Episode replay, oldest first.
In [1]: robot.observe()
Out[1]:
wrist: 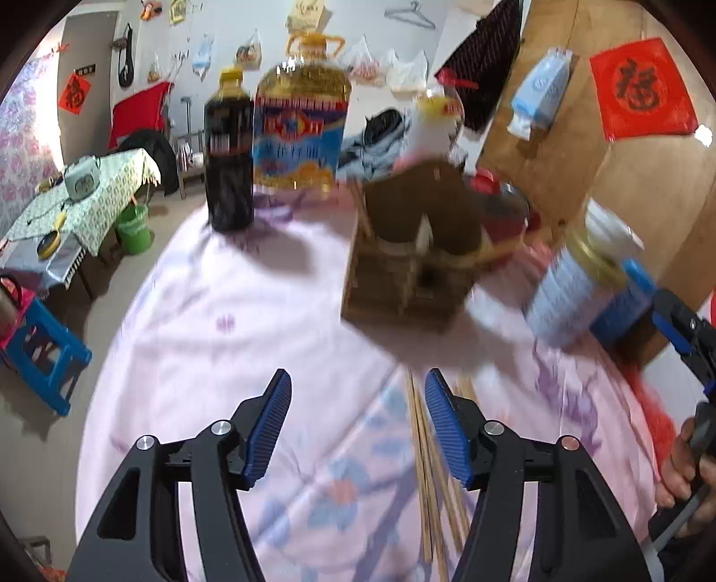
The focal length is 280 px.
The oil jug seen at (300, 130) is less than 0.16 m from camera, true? No
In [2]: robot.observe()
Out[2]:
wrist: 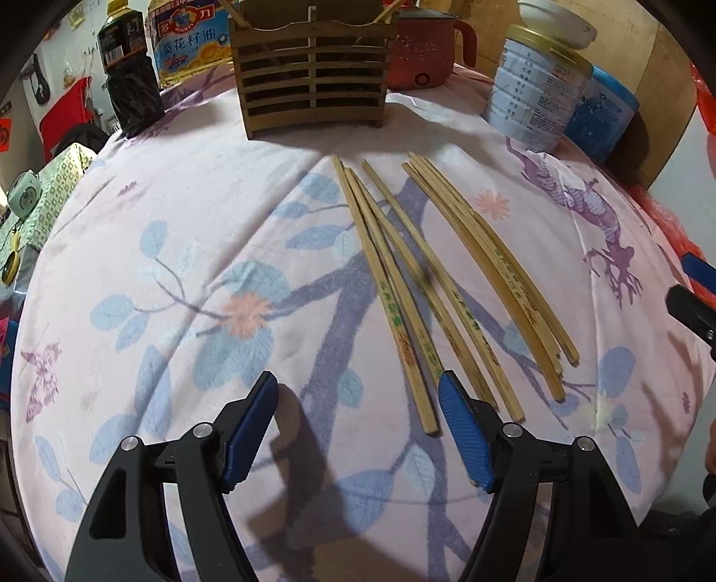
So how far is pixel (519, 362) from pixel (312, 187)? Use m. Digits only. 0.181
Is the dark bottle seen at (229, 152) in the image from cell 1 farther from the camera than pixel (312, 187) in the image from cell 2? Yes
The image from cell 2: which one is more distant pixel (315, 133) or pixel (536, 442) pixel (315, 133)
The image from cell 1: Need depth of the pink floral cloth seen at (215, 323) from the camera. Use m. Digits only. 0.294
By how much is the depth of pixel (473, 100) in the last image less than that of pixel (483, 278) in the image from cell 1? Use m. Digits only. 0.123
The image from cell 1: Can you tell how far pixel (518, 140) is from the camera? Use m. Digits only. 0.779
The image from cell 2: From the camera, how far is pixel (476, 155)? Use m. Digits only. 0.239
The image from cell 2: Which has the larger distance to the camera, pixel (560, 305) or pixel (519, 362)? pixel (560, 305)
